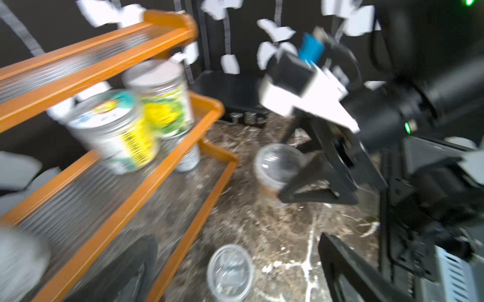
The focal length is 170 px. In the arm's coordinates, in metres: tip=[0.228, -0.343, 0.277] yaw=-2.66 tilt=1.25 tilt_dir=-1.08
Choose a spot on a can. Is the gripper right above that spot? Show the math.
Can: pixel (106, 123)
Spot straight below the gripper: (240, 293)
Error right in the image ~ -0.156 m
Error up in the image ~ 0.130 m
Image right, in the arm's axes = (cos(yaw), sin(yaw)) = (cos(-2.66), sin(-2.66)) = (-0.886, -0.463)
Image up, in the arm's axes = (-sin(yaw), cos(yaw)) = (0.463, -0.886)
Move = error right * image right + error up * image up = -0.156 * (-0.886, -0.463) + 0.130 * (0.463, -0.886) = (0.198, -0.043) m
Goal = tip + move = (0.228, -0.343) + (0.198, -0.043) = (0.426, -0.386) m
Distance to move = sqrt(0.198**2 + (-0.043)**2) = 0.203 m
Lined up (within 0.02 m)? 0.203 >= 0.02, so no
